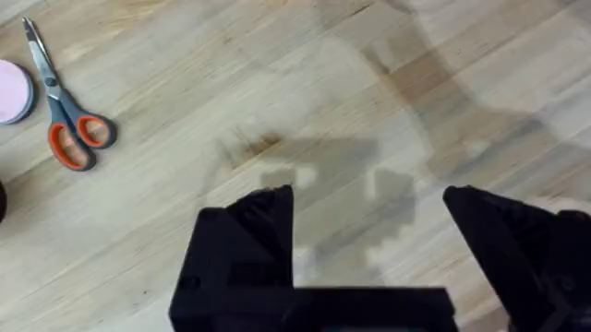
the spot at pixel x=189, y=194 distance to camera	43.2 cm
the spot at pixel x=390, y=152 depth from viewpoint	43.1 cm
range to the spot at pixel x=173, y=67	43.5 cm
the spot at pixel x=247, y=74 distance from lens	43.4 cm
